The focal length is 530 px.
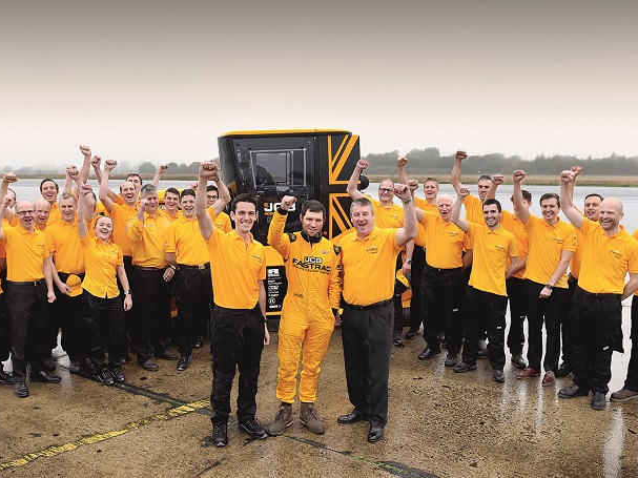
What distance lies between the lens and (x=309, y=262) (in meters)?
4.18

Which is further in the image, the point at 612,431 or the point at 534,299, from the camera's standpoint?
the point at 534,299

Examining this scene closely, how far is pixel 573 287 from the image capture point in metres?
5.68

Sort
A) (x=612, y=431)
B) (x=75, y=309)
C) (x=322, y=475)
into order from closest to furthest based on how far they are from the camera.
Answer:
(x=322, y=475) → (x=612, y=431) → (x=75, y=309)

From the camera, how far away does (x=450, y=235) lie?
6004 mm

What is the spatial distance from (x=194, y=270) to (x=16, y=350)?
6.13ft

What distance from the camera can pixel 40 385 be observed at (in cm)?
511

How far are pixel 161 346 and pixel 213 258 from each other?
2.42 m

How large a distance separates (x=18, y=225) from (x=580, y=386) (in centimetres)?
559

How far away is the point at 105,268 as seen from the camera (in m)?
5.14

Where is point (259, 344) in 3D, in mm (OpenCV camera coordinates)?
(-467, 817, 4119)

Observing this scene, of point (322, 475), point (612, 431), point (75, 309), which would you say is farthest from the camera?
point (75, 309)

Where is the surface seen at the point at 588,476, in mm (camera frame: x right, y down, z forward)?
(1839, 1627, 3739)

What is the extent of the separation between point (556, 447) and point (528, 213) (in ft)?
7.65

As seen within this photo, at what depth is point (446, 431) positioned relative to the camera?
14.3 feet

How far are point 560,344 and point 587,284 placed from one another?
105 centimetres

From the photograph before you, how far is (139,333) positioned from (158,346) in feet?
1.14

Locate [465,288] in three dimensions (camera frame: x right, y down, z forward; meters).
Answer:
(1.65, 0.56, 6.10)

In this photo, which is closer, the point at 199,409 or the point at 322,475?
the point at 322,475

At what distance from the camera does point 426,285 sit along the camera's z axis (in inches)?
245

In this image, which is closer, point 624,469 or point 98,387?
point 624,469

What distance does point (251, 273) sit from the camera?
4.07 metres

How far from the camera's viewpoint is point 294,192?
705cm
